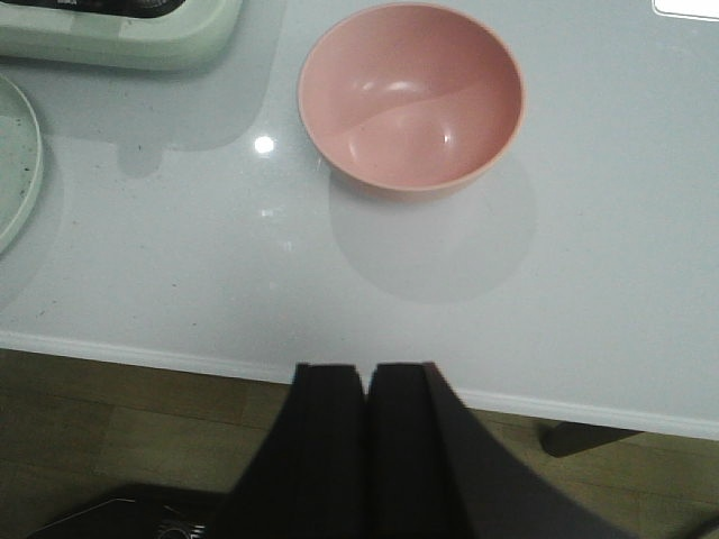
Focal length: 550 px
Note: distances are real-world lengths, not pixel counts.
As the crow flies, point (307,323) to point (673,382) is twenty-two centimetres.
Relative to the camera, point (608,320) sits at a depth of thirty-four centimetres.
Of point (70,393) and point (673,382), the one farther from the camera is point (70,393).
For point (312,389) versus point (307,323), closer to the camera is point (312,389).
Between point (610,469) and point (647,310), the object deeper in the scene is point (610,469).
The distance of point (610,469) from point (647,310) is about eighty-one centimetres.
